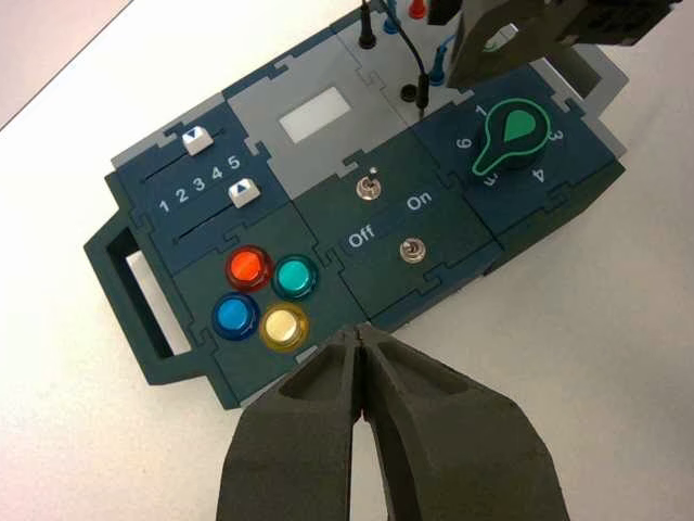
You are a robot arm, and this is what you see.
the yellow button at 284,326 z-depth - 30 cm
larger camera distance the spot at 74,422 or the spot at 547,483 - the spot at 74,422
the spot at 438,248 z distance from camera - 32 cm
